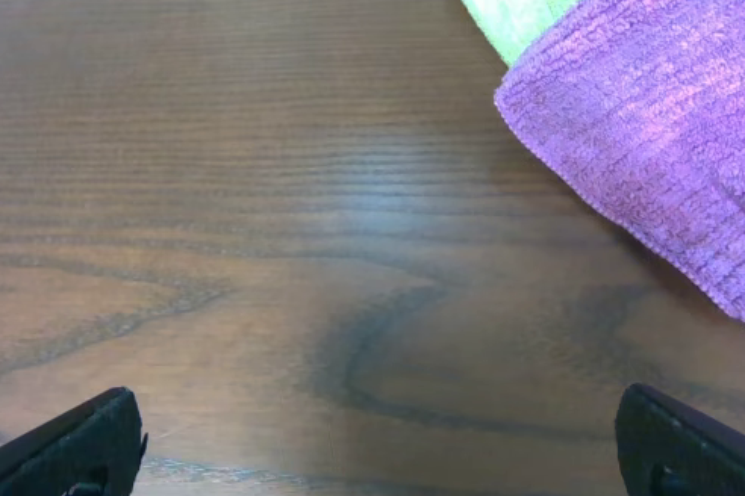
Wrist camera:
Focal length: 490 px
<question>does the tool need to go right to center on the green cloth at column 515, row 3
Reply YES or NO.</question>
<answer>YES</answer>
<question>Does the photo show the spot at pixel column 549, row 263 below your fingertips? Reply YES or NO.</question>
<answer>NO</answer>
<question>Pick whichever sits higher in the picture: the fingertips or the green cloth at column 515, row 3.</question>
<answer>the green cloth at column 515, row 3</answer>
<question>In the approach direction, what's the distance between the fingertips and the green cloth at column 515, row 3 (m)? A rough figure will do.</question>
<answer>0.16 metres</answer>
